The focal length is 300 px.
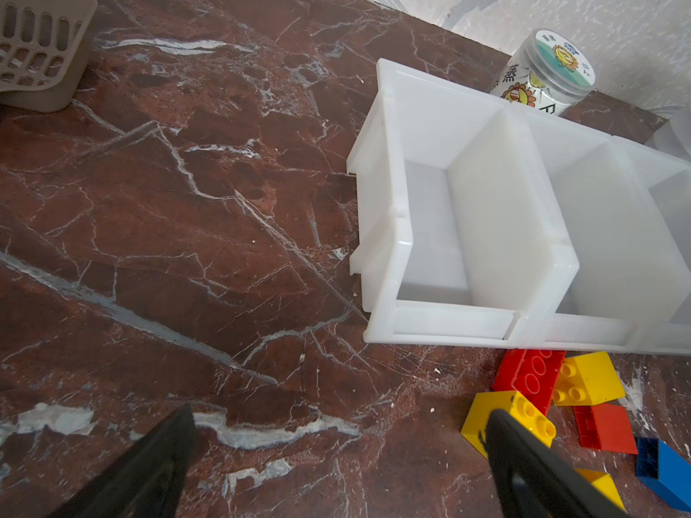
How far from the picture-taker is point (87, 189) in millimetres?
192

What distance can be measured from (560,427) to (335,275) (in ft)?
0.69

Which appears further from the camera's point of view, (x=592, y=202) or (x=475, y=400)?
(x=592, y=202)

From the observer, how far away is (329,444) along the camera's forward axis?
0.18 m

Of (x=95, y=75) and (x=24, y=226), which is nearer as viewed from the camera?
(x=24, y=226)

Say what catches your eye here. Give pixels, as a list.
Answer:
- yellow brick [515,409]

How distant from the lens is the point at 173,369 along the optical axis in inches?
6.73

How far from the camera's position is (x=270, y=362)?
0.19 meters

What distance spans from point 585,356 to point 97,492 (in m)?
0.30

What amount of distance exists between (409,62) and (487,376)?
0.34 metres

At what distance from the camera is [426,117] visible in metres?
0.25

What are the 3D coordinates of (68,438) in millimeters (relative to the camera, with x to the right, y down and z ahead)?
(-137, 83, 145)

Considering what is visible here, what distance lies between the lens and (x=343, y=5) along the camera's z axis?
374 mm

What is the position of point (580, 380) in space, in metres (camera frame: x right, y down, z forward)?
(0.175, 0.085, 0.230)

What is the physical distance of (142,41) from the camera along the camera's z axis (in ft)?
0.82

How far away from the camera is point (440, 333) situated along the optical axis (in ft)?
0.65

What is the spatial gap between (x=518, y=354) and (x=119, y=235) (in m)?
0.29

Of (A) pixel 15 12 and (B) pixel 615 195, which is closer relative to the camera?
(A) pixel 15 12
